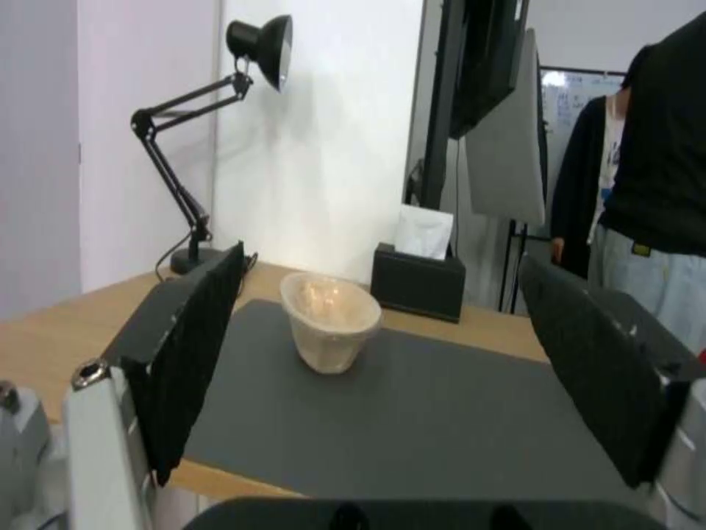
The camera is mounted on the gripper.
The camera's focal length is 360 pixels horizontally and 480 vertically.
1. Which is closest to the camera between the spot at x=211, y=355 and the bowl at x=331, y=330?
spot at x=211, y=355
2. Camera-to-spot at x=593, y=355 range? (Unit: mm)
93
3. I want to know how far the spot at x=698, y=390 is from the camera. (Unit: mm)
71
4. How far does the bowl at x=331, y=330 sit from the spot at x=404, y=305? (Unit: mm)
361
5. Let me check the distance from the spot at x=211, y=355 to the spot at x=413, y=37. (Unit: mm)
885
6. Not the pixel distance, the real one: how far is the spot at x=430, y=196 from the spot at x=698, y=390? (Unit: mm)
794
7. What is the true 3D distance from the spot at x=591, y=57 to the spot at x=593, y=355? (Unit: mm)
3153
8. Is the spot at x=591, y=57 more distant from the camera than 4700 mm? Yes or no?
no
